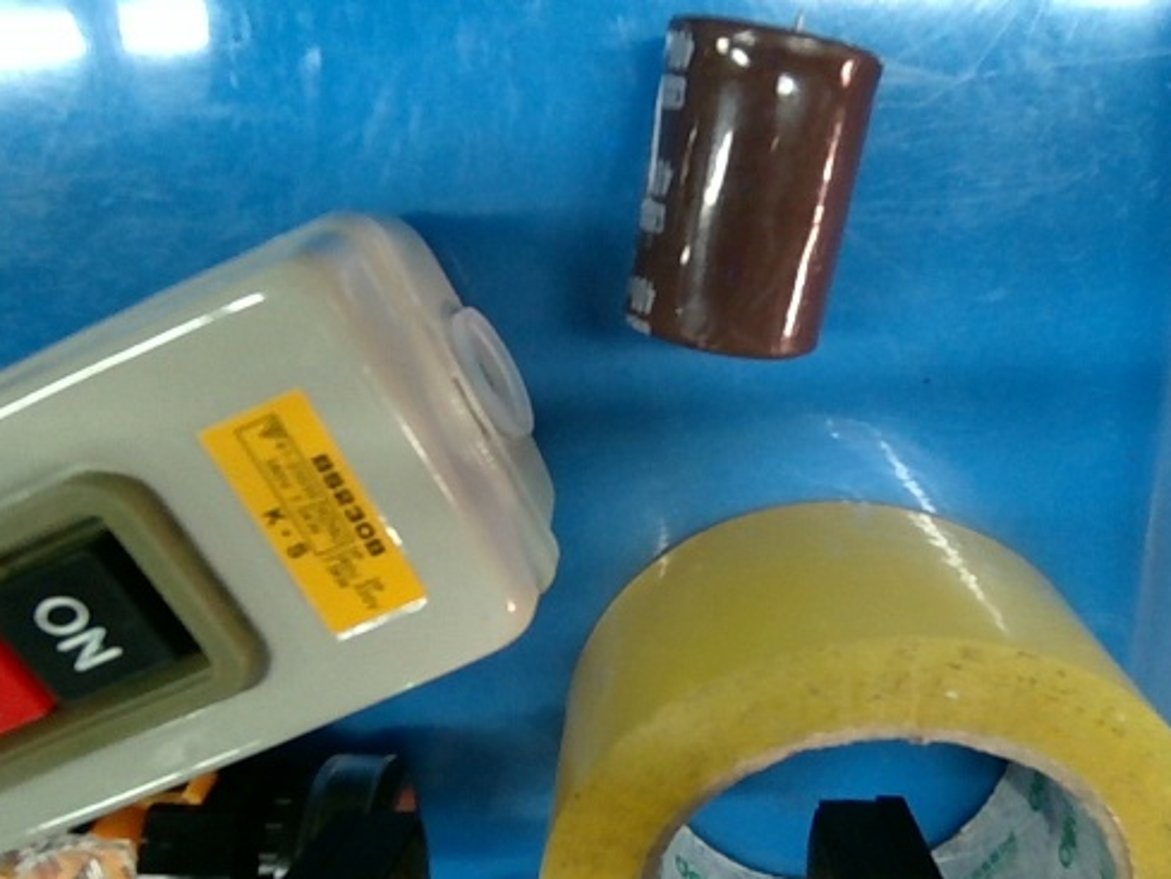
the brown cylinder grip opening (cm): 2.8
the brown cylinder depth (from camera) (cm): 12.5
the brown cylinder tip-to-tip length (cm): 4.3
the blue tray camera depth (cm): 14.1
